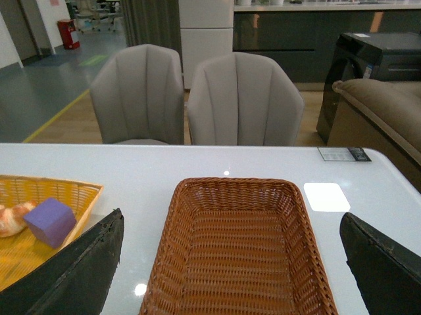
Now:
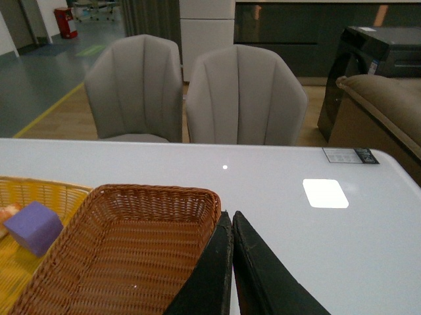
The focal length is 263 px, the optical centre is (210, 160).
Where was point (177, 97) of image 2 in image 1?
[179, 103]
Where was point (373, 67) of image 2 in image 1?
[368, 71]
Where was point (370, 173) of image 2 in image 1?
[364, 171]
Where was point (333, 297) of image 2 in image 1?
hidden
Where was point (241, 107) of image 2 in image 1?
[241, 112]
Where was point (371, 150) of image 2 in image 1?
[364, 149]
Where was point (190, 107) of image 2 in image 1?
[191, 112]
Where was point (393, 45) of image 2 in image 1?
[387, 50]
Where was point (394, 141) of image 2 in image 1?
[389, 142]
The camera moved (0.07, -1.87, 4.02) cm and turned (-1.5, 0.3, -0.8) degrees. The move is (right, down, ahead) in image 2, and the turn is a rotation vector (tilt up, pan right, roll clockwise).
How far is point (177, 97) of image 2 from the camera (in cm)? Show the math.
Match in image 1: (179, 103)
Lens distortion: small
Corrected for the turn = (179, 103) rotated by (1.5, -0.3, 0.8) degrees = (178, 95)
Parallax in y = 95 − 97 = -2 px, too small to triangulate
Estimated depth ≈ 110.9 cm
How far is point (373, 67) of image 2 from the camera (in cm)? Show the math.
Match in image 1: (368, 71)
Lens distortion: small
Corrected for the turn = (368, 71) rotated by (1.5, -0.3, 0.8) degrees = (369, 66)
Parallax in x = 369 − 373 = -4 px, too small to triangulate
Estimated depth ≈ 156.3 cm
